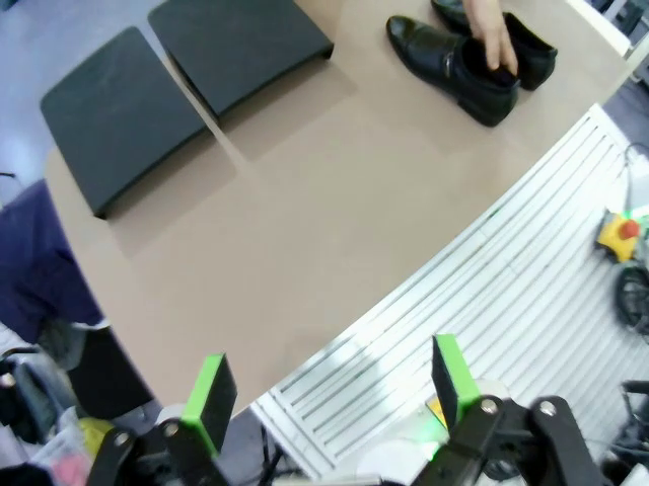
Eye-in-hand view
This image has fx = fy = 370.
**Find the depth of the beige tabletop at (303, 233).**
about 51.9 cm

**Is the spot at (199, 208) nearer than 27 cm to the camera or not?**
no

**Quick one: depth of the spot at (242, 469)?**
about 125.5 cm

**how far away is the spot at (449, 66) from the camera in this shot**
about 50.0 cm

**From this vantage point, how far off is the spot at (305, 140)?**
about 54.9 cm

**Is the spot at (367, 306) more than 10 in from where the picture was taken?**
yes

